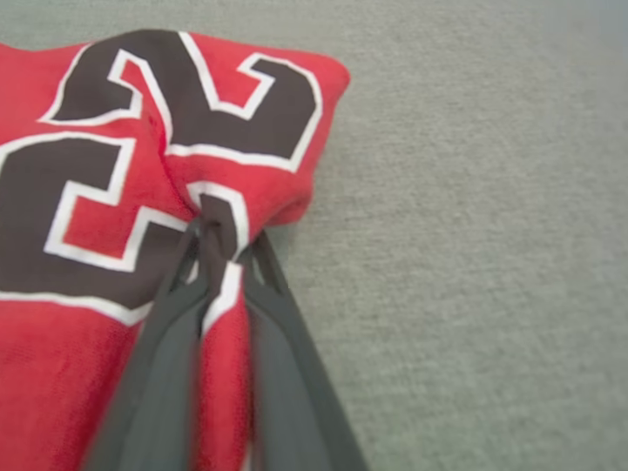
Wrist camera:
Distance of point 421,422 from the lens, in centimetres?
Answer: 10.2 centimetres
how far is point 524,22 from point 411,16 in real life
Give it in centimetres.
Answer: 6.1 centimetres
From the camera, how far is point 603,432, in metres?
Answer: 0.110 metres
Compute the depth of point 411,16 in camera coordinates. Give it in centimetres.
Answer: 21.6 centimetres
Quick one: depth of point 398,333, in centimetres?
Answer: 11.3 centimetres
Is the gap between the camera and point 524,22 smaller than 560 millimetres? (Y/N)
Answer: Y
